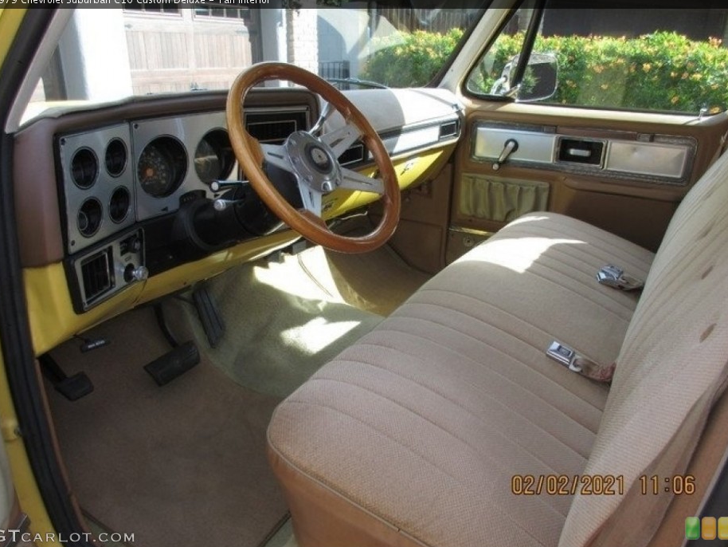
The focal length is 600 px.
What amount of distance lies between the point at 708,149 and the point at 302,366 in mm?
1854

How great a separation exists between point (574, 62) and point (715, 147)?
705 mm

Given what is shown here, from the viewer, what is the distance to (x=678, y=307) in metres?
1.09

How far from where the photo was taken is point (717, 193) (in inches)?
61.8

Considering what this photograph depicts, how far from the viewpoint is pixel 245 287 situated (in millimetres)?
2479

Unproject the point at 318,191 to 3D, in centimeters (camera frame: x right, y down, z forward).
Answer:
(-11, -20, 150)

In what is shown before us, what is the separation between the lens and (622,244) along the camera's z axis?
2.30m

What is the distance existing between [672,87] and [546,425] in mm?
1965

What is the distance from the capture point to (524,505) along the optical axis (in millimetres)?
1031

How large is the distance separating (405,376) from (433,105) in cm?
173

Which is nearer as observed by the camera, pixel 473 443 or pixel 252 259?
pixel 473 443

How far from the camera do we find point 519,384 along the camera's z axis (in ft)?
4.45

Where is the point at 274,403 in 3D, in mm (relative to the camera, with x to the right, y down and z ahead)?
(-316, 460, 2113)

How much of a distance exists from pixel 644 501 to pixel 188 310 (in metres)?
1.83

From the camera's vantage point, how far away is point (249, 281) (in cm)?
251

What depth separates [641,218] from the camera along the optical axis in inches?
102

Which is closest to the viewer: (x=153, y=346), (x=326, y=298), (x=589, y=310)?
(x=589, y=310)

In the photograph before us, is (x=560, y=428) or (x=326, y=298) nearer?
(x=560, y=428)

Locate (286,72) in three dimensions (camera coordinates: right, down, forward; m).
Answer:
(-0.21, -0.53, 1.59)

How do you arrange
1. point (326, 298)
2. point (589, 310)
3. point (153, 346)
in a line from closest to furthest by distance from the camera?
point (589, 310) < point (153, 346) < point (326, 298)

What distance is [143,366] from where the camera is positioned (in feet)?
6.81

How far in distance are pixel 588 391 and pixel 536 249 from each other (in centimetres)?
78
